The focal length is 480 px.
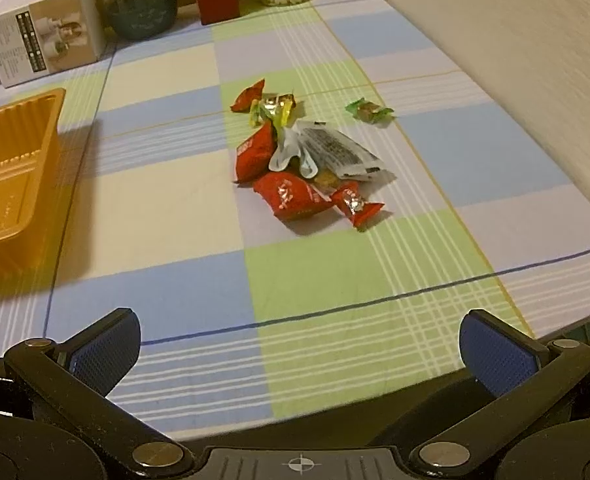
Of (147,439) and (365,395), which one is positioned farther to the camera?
(365,395)

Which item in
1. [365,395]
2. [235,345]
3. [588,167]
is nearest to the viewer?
[365,395]

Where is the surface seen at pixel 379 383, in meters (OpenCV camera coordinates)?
(0.053, 0.091, 0.299)

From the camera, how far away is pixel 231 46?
2.235 feet

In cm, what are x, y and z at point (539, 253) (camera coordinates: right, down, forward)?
(19.1, 1.3, 34.9)

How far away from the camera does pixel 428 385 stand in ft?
0.97

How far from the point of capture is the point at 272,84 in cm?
58.3

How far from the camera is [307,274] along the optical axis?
37.1cm

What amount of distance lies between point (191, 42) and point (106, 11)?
0.18 m

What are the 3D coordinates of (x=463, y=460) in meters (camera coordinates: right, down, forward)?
(0.022, 0.030, 0.058)

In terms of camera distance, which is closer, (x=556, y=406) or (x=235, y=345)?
(x=556, y=406)

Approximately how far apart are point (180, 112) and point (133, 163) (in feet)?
0.32

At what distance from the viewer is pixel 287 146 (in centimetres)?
44.4

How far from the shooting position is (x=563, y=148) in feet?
1.32

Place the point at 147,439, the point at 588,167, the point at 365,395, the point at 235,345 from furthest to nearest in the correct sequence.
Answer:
the point at 588,167
the point at 235,345
the point at 365,395
the point at 147,439

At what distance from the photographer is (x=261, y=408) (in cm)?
29.8

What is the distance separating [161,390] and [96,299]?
0.11m

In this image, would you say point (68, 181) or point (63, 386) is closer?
point (63, 386)

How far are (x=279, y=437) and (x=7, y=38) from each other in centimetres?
73.9

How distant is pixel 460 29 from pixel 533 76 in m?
0.16

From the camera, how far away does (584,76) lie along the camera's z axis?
1.117 ft

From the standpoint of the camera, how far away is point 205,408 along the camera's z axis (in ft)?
0.99

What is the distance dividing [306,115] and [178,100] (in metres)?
0.18
